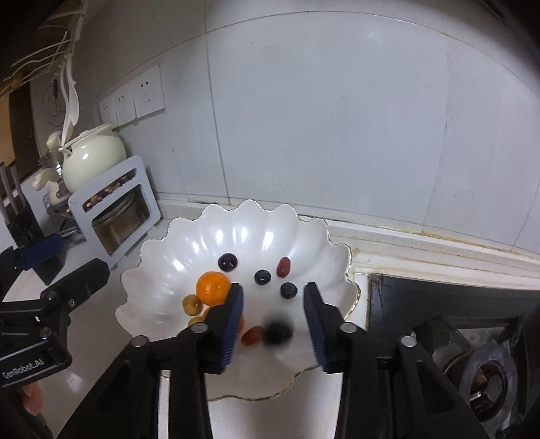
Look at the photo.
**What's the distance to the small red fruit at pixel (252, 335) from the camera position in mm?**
204 millimetres.

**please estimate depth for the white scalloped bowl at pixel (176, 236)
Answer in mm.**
295 millimetres.

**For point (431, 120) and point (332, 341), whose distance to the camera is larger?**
Point (431, 120).

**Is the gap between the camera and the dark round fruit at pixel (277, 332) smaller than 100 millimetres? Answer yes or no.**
No.

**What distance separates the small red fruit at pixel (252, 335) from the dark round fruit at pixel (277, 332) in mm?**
32 millimetres.

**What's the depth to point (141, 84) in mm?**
262 millimetres.

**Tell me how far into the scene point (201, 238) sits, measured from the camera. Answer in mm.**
315 millimetres.

